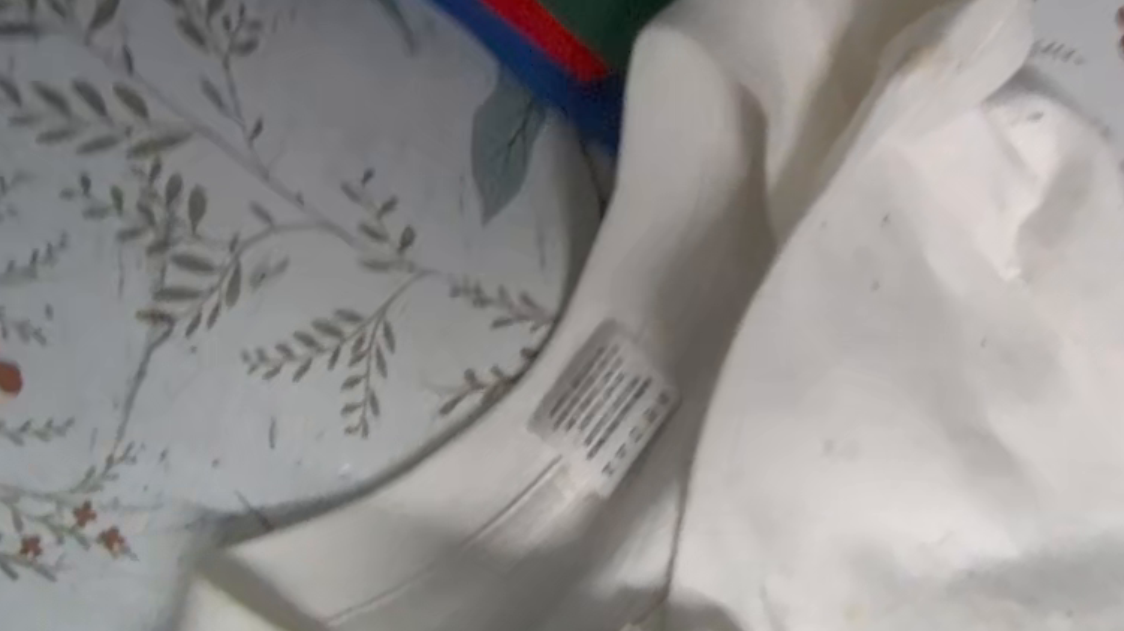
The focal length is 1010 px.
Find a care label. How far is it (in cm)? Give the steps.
Location: (603, 413)
Edge pixels: (565, 462), (647, 353)
Span in the image = sqrt((647 - 565)^2 + (462 - 353)^2) = 136 px
Physical span: about 3.0 cm
Depth = focal length * physical span / span in the image = 1010 * 3.0 / 136 = 22.3 cm
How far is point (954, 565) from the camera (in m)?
0.249
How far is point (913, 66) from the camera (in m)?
0.198
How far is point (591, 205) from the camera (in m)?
0.241
